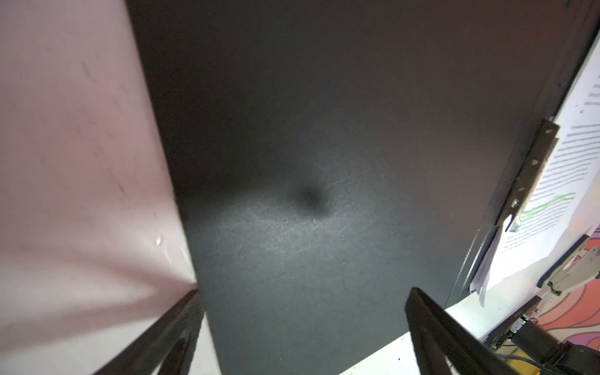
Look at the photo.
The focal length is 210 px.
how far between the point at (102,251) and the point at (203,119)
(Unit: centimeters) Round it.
5
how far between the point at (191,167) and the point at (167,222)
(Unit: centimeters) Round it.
2
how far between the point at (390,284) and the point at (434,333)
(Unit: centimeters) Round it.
9
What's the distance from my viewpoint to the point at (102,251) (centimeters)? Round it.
7
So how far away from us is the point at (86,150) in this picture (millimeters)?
58
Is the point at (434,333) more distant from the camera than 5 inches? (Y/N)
N
